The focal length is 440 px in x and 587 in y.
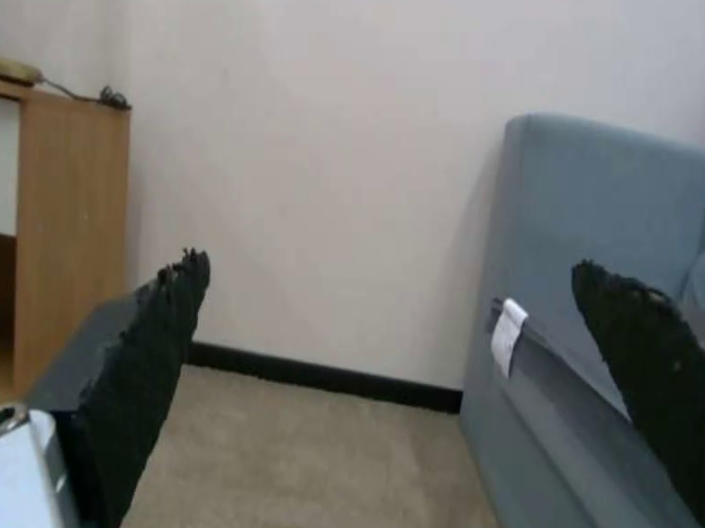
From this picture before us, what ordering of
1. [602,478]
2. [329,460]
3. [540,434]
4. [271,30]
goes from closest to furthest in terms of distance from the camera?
1. [602,478]
2. [540,434]
3. [329,460]
4. [271,30]

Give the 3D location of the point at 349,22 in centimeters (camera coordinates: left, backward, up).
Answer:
(0.6, -100.8, 41.5)

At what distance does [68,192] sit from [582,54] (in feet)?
3.605

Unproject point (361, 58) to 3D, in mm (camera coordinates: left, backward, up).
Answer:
(-22, -1018, 358)

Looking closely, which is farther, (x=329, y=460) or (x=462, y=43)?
(x=462, y=43)

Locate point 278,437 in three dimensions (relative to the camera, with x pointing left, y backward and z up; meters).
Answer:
(0.152, -0.904, -0.270)

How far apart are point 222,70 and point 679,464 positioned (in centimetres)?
105.4

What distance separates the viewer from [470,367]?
3.488 ft

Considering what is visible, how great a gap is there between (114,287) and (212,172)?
28.7cm

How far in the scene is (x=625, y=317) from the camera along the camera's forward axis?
0.341 ft

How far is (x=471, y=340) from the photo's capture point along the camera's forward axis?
1101 mm

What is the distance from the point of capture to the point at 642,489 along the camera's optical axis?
1.392 feet

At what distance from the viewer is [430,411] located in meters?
1.125

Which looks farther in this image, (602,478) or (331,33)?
(331,33)

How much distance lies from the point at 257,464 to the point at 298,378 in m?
0.293

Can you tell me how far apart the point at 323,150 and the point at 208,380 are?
49.3 cm

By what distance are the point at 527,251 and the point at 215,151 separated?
0.716 m

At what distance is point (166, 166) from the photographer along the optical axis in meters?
1.028

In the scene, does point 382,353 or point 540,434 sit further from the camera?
point 382,353

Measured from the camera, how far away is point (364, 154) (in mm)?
1044

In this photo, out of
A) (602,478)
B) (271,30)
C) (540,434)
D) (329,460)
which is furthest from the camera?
(271,30)

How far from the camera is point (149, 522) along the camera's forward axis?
2.155 ft

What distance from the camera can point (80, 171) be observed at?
764 millimetres
